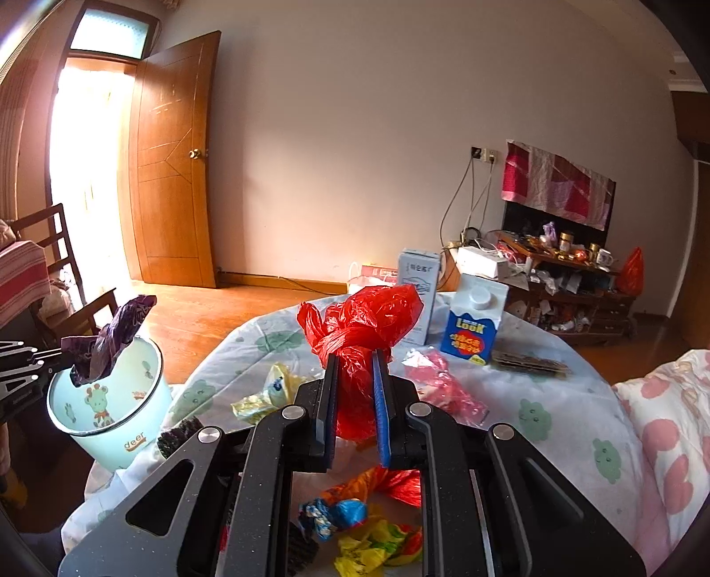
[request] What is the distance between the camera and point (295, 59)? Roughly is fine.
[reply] 1.3 m.
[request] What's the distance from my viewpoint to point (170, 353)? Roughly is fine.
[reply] 1.2 m.
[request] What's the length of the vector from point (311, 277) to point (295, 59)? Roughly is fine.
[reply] 1.5 m.
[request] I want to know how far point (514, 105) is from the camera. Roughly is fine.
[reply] 1.2 m.
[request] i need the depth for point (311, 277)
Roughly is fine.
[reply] 1.9 m.
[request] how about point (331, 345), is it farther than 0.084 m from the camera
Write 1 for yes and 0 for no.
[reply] 1
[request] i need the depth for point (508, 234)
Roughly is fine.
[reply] 1.5 m.
